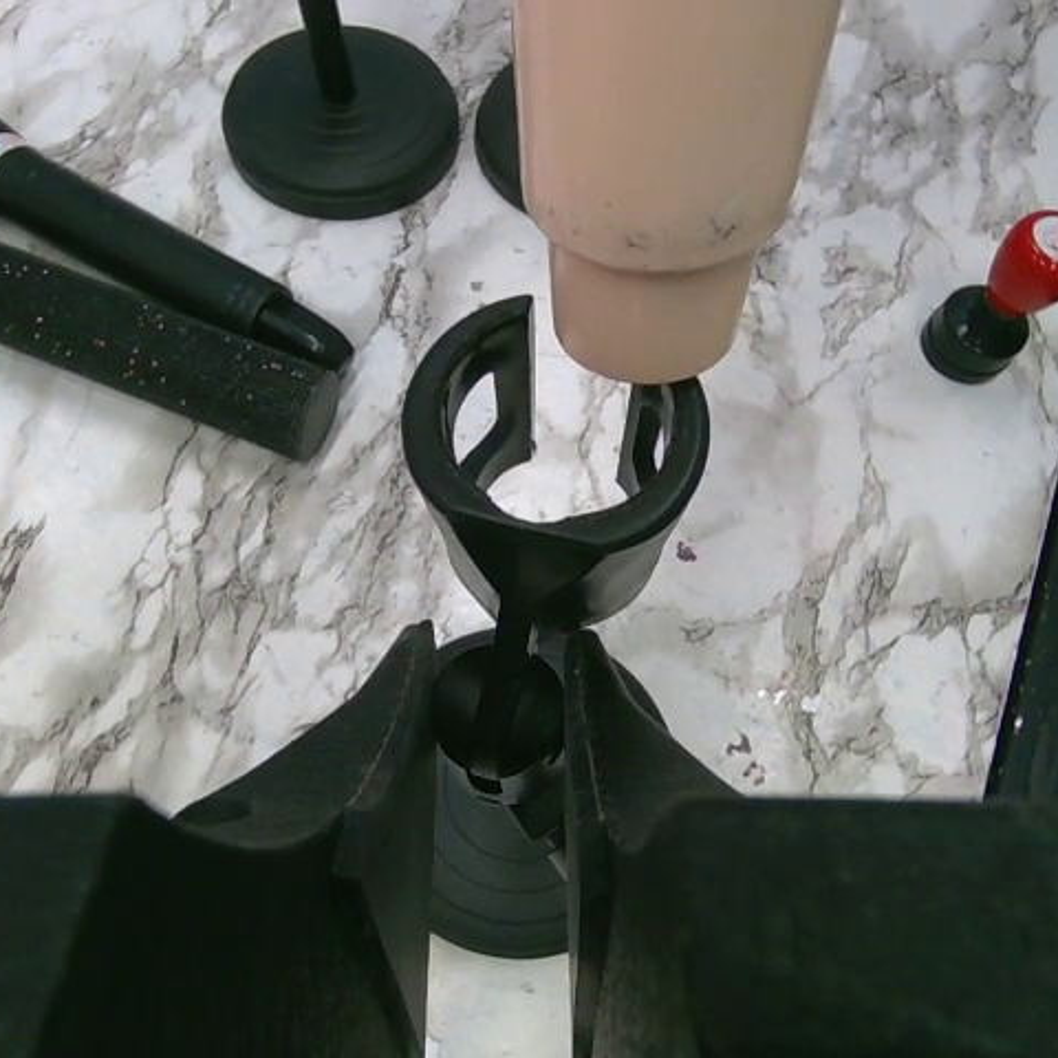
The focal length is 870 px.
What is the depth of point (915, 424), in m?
0.387
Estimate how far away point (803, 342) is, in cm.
39.8
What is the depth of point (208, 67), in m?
0.432
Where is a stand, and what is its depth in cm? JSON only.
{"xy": [340, 111], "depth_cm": 40.2}
